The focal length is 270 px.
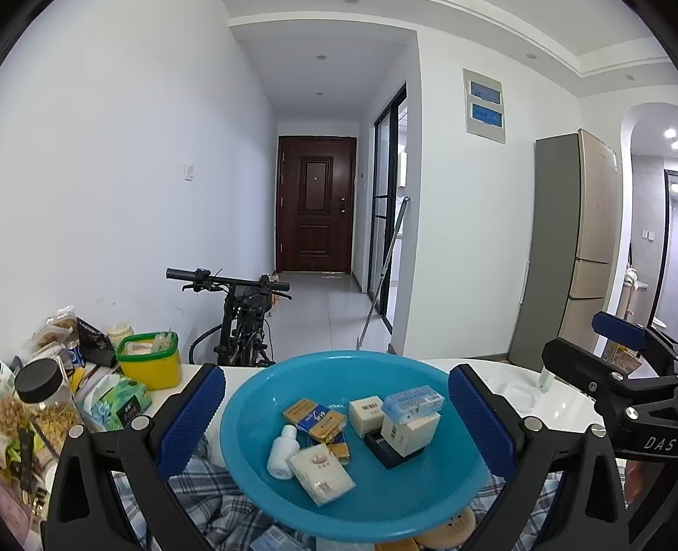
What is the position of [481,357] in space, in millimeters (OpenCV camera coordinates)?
(1123, 630, 1838)

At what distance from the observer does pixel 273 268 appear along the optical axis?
413.6 cm

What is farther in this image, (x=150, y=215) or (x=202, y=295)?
(x=202, y=295)

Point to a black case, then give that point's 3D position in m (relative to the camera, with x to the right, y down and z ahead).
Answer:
(387, 454), at (0.070, 0.250, 0.315)

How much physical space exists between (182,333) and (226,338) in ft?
1.439

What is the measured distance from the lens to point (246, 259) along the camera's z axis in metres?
2.455

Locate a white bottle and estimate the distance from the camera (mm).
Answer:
(282, 451), 287 mm

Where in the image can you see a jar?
(43,399)

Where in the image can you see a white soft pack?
(322, 473)

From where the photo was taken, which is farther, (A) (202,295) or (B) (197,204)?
(A) (202,295)

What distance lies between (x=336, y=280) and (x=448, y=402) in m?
3.708

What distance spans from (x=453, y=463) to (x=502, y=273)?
174.1 centimetres

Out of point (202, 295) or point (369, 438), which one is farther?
point (202, 295)

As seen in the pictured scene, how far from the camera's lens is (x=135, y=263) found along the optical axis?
0.778m

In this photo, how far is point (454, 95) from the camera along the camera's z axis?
1.333 m

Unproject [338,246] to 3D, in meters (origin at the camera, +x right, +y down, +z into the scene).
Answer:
(-0.003, -0.465, 4.316)

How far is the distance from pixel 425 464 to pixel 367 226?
10.618 ft

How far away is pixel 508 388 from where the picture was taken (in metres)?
0.476

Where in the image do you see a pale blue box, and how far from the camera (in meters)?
(412, 400), 0.319 meters

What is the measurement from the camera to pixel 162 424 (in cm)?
6.1

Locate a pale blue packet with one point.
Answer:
[275,544]

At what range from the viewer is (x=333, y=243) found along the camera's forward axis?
14.114 feet

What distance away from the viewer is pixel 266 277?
1.017 m
